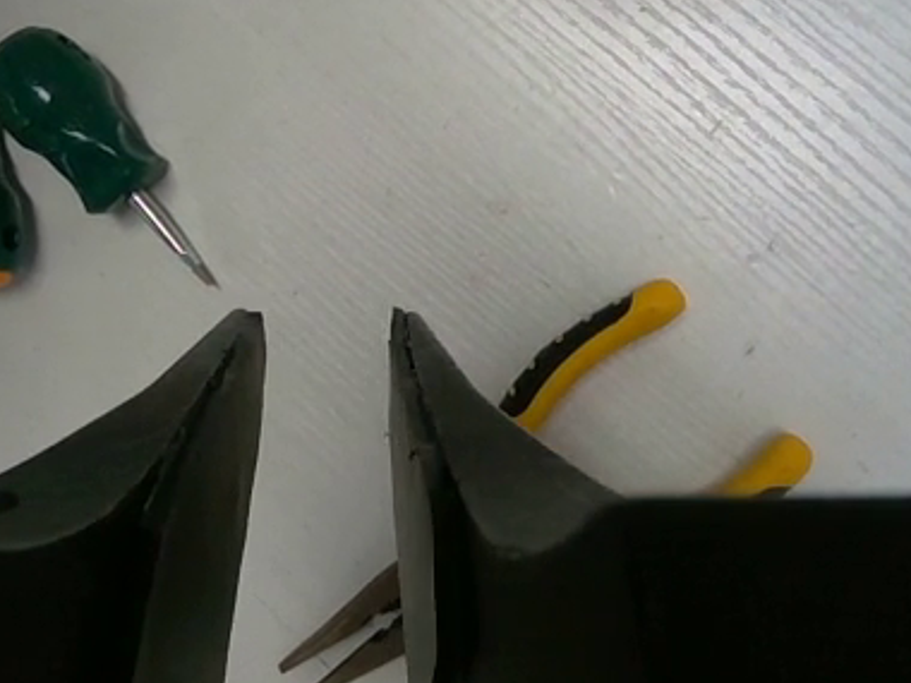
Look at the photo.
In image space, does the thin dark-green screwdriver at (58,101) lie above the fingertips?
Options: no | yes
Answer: yes
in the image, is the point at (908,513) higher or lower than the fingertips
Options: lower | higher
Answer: lower
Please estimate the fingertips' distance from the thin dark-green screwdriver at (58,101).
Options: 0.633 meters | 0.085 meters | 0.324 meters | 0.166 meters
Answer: 0.166 meters
